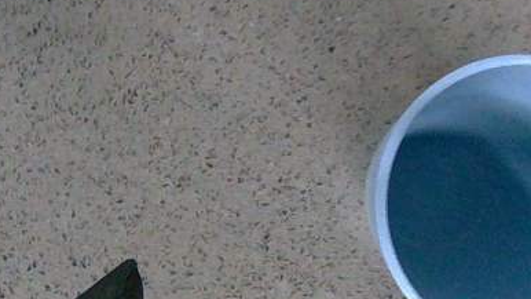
Distance of the blue cup from the gripper fingertips?
(A) 6 in (B) 9 in
=> (A)
